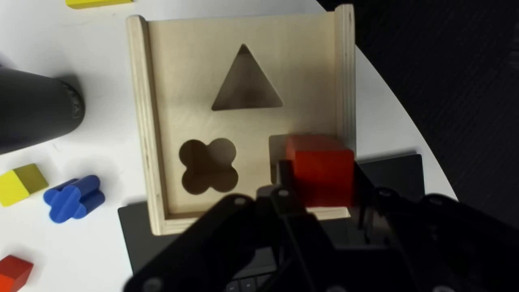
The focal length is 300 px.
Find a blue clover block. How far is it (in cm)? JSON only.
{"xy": [73, 199], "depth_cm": 29.0}
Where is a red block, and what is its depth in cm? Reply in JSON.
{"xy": [321, 158], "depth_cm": 14.5}
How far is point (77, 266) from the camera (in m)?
0.342
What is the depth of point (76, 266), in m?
0.342
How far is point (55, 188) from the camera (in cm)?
29.0
